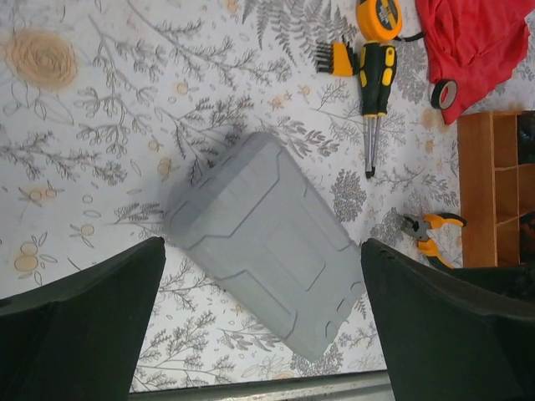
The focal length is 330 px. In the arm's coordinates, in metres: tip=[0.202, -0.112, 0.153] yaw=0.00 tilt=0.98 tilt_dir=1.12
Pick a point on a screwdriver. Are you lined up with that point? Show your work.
Screwdriver: pixel (372, 56)
Spot straight below the gripper: (188, 227)
Error right in the picture ≈ 0.219 m
Error up in the picture ≈ 0.179 m
Picture right, in the arm's axes = (cos(yaw), sin(yaw)) = (cos(0.00), sin(0.00)) = (1.000, 0.000)
Picture up, in the arm's axes = (-sin(yaw), cos(yaw)) = (0.000, 1.000)
Move = error right × picture right + error up × picture up = 0.219 × (1.000, 0.000) + 0.179 × (0.000, 1.000) = (0.219, 0.179) m
New position = tip + move = (0.202, -0.112) + (0.219, 0.179) = (0.421, 0.067) m
Length of the move = √(0.219² + 0.179²) = 0.283 m
Lined up (within 0.02 m)? 0.283 ≥ 0.02, so no
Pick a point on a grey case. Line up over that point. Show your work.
Grey case: pixel (255, 225)
Spot straight below the gripper: (188, 227)
Error right in the picture ≈ 0.053 m
Error up in the picture ≈ -0.001 m
Picture right, in the arm's axes = (cos(yaw), sin(yaw)) = (cos(0.00), sin(0.00)) = (1.000, 0.000)
Picture up, in the arm's axes = (-sin(yaw), cos(yaw)) = (0.000, 1.000)
Move = error right × picture right + error up × picture up = 0.053 × (1.000, 0.000) + (-0.001) × (0.000, 1.000) = (0.053, -0.001) m
New position = tip + move = (0.202, -0.112) + (0.053, -0.001) = (0.255, -0.113) m
Length of the move = √(0.053² + (-0.001)²) = 0.053 m
Lined up already (within 0.02 m)? 0.053 ≥ 0.02, so no
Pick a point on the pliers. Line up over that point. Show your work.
Pliers: pixel (415, 225)
Spot straight below the gripper: (188, 227)
Error right in the picture ≈ 0.326 m
Error up in the picture ≈ -0.018 m
Picture right, in the arm's axes = (cos(yaw), sin(yaw)) = (cos(0.00), sin(0.00)) = (1.000, 0.000)
Picture up, in the arm's axes = (-sin(yaw), cos(yaw)) = (0.000, 1.000)
Move = error right × picture right + error up × picture up = 0.326 × (1.000, 0.000) + (-0.018) × (0.000, 1.000) = (0.326, -0.018) m
New position = tip + move = (0.202, -0.112) + (0.326, -0.018) = (0.528, -0.130) m
Length of the move = √(0.326² + (-0.018)²) = 0.326 m
Lined up already (within 0.02 m)? 0.326 ≥ 0.02, so no
